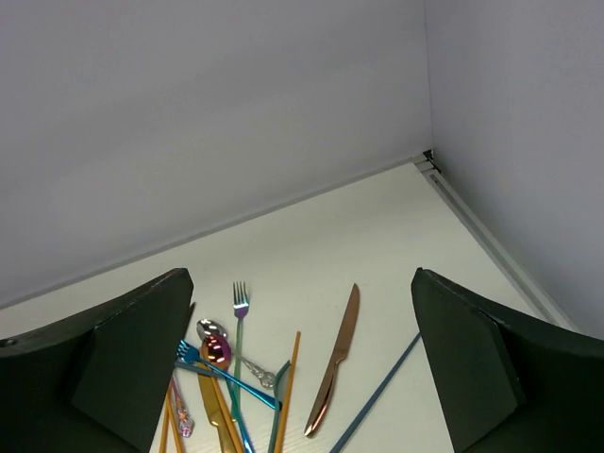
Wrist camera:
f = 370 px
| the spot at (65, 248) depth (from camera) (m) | 0.737 |
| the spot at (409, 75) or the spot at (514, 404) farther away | spot at (409, 75) |
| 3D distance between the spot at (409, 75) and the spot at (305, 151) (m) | 0.222 |
